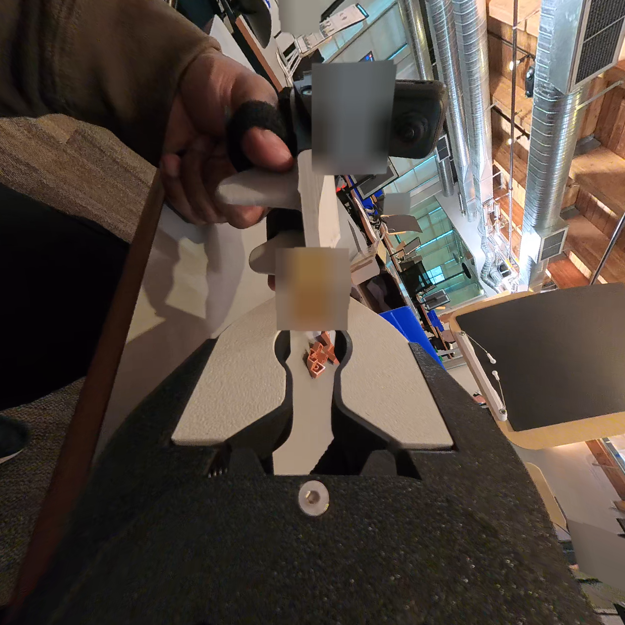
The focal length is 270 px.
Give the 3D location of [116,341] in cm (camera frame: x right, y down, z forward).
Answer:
(-9.6, 1.4, 13.1)

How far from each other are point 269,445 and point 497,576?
0.170 ft

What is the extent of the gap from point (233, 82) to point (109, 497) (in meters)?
0.197

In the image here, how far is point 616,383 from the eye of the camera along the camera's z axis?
543mm

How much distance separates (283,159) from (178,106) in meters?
0.107

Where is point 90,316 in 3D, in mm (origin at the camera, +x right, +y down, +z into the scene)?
(-241, 5, 290)

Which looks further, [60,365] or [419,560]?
[60,365]

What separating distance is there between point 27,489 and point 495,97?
6.644 meters

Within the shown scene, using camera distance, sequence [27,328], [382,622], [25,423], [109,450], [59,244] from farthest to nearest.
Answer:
[25,423]
[59,244]
[27,328]
[109,450]
[382,622]

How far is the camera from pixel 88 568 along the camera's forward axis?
0.143 ft

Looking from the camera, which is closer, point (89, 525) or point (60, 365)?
point (89, 525)

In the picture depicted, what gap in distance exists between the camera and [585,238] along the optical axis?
4.035 metres

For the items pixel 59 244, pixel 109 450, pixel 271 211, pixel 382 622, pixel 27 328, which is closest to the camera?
pixel 382 622

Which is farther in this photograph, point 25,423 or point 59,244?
point 25,423

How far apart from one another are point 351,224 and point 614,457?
22.699ft

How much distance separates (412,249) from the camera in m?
4.500

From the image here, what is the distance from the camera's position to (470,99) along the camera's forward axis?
175.54 inches

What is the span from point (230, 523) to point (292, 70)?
8.486 feet

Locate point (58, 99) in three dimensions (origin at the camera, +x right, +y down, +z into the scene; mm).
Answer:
(-162, -136, 172)

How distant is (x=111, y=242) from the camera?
0.335 meters

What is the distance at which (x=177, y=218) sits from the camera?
19.7 centimetres

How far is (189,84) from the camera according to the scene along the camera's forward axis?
165 millimetres

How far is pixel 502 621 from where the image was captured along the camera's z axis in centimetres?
3.7
